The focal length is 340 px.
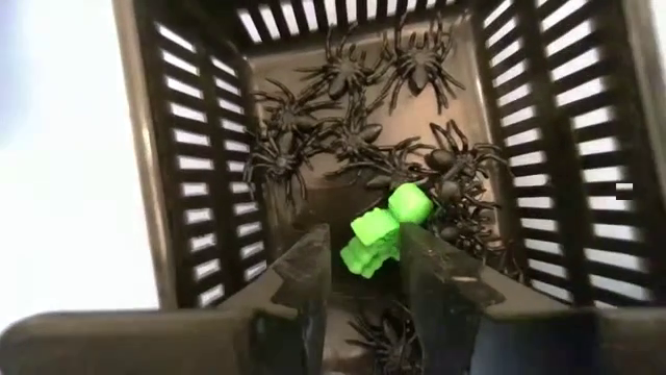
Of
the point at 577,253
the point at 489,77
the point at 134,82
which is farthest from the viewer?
the point at 489,77

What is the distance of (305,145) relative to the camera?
122mm

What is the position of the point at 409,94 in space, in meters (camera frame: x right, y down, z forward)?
(0.028, -0.033, 0.120)

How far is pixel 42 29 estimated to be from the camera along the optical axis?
13.1 cm

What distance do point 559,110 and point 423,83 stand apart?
0.140ft

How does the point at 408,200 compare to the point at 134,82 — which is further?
the point at 408,200

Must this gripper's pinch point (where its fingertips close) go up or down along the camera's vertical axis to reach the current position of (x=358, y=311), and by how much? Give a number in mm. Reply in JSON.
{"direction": "down", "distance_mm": 26}

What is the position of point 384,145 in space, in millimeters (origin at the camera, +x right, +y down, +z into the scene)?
(19, -14, 120)

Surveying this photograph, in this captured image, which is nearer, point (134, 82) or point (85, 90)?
point (134, 82)

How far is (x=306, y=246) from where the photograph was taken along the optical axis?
86 mm

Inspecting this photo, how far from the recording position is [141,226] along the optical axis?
127mm

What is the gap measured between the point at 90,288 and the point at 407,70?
0.144 meters

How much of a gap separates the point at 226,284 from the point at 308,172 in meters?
0.047

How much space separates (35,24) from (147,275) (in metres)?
0.107

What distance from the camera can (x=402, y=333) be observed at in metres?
0.119

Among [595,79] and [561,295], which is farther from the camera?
[561,295]

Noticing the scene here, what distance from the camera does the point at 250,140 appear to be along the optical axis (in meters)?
0.123

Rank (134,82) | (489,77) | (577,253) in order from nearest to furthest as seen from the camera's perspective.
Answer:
(134,82), (577,253), (489,77)

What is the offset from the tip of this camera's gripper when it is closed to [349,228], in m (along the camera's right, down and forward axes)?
(-0.004, -0.003, 0.012)

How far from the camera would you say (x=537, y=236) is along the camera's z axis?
11.1 centimetres

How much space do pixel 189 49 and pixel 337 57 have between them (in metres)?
0.050

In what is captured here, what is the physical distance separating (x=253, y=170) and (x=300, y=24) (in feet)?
0.177

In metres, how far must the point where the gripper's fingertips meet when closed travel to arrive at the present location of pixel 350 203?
0.018

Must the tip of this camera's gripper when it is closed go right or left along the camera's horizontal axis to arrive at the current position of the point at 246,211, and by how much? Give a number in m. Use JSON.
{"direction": "left", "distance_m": 0.039}

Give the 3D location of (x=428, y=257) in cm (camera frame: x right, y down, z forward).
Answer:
(2.3, 1.7, 8.0)

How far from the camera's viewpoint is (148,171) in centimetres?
7.6

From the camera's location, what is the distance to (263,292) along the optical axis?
0.210 feet
